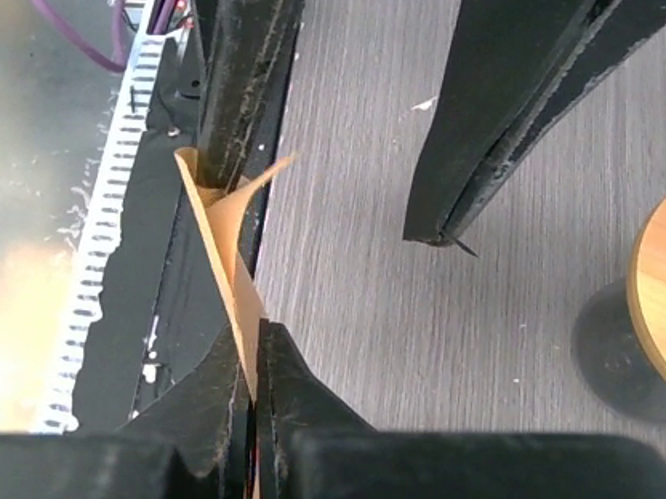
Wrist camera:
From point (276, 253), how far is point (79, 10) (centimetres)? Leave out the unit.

27.5

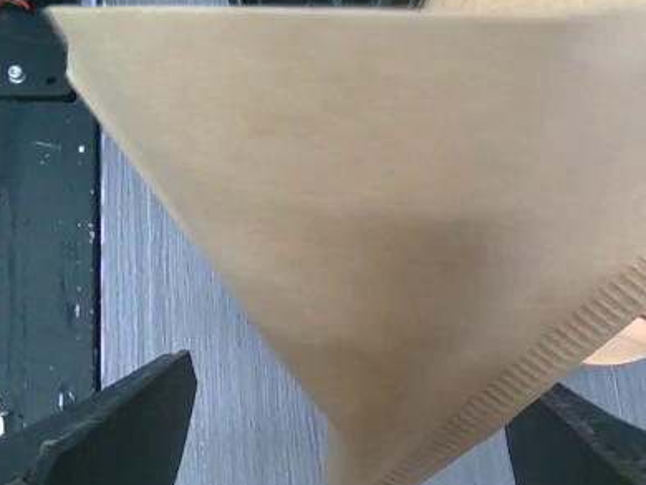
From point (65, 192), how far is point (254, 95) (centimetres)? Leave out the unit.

35.7

